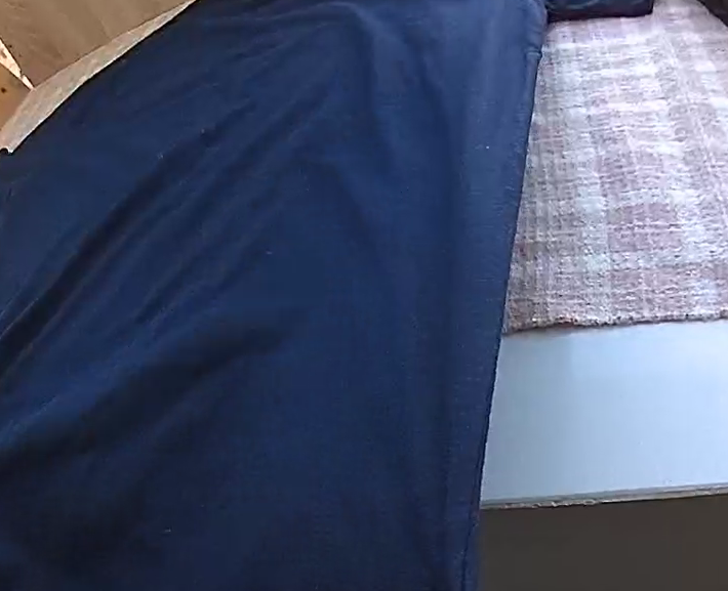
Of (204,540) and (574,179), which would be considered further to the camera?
(574,179)

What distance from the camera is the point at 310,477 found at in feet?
0.740

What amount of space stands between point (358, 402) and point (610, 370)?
4.22 inches

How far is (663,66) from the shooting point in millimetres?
343

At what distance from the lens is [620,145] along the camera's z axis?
315 millimetres

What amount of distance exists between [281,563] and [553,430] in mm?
122

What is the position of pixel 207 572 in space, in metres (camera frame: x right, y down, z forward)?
(-0.062, 0.101, 0.218)

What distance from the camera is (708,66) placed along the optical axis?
330 millimetres

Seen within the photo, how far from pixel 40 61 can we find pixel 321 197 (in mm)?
782

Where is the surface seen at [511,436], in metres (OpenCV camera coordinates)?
(0.062, 0.059, 0.254)

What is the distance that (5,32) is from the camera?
2.590 feet

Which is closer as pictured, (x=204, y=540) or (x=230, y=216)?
(x=204, y=540)

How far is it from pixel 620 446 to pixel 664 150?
16.8 cm

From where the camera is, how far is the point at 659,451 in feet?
0.731

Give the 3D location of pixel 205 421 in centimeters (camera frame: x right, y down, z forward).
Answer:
(-6.8, 5.1, 26.0)

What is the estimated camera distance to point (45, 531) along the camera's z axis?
256 mm

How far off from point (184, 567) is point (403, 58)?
32.0 cm

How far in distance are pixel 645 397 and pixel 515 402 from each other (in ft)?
0.183

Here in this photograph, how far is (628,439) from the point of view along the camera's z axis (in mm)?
231

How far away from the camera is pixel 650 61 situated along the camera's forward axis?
13.74 inches

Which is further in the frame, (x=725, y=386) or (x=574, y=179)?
(x=574, y=179)
